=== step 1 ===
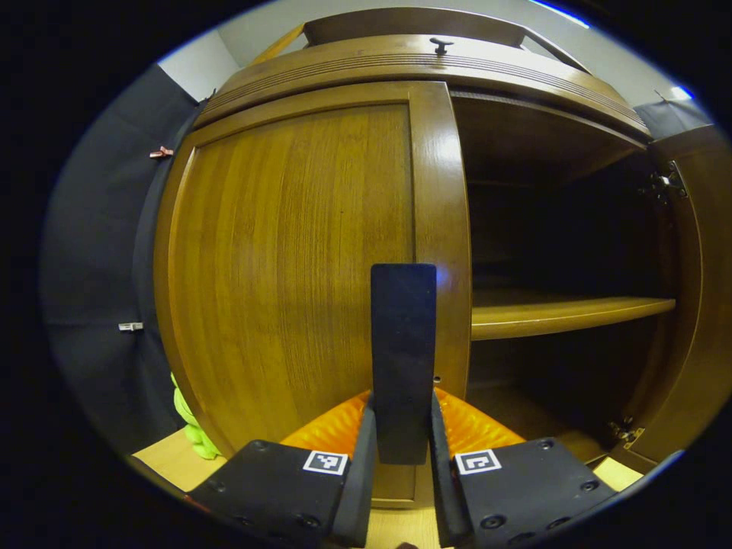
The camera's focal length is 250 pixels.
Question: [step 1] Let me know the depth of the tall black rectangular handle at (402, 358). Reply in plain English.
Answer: Depth: 10.9 centimeters.

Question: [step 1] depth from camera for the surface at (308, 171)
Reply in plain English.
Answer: Roughly 16.6 centimeters.

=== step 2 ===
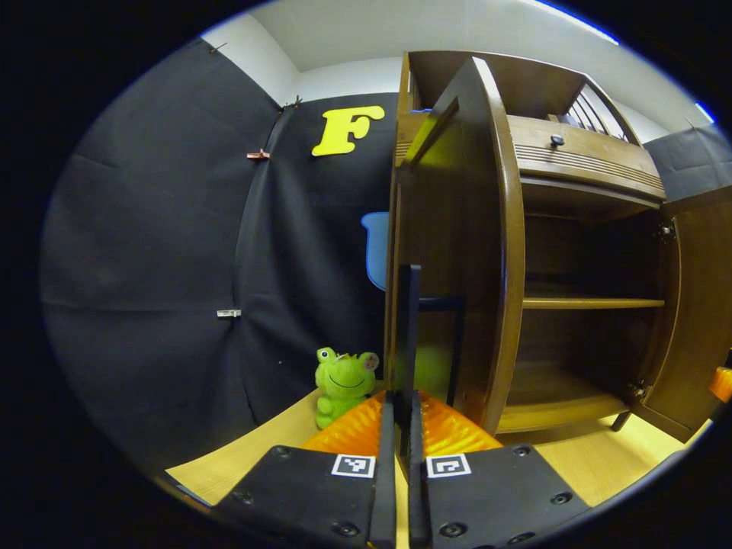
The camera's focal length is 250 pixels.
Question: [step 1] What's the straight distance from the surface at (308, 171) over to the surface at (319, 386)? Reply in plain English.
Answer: Estimated: 18.5 centimeters.

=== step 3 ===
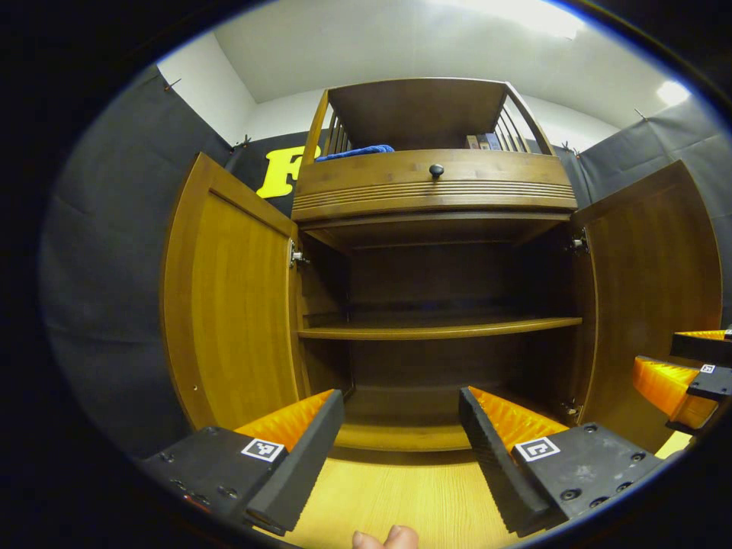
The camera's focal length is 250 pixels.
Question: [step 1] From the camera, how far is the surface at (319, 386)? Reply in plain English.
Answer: Its depth is about 16.8 centimeters.

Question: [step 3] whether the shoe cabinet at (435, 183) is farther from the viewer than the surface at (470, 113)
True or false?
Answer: False

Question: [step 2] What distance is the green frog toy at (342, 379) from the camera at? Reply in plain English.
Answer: It's 50.4 centimeters away.

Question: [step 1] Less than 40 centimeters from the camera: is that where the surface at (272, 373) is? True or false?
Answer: True

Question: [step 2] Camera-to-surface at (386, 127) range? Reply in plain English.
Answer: It's 89.7 centimeters away.

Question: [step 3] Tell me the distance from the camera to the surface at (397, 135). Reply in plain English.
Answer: Somewhere near 84.5 centimeters.

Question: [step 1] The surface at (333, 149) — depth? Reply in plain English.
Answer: The surface at (333, 149) sits about 16.3 centimeters away.

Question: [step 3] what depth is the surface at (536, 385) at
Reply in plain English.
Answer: About 49.9 centimeters.

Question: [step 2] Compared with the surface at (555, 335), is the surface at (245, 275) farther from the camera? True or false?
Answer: True

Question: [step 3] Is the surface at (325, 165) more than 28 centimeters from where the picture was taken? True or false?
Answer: True

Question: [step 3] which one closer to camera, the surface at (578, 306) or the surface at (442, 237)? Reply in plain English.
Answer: Pretty sure it's the surface at (578, 306).

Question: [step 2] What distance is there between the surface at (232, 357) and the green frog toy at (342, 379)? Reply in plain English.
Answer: ~60.0 centimeters

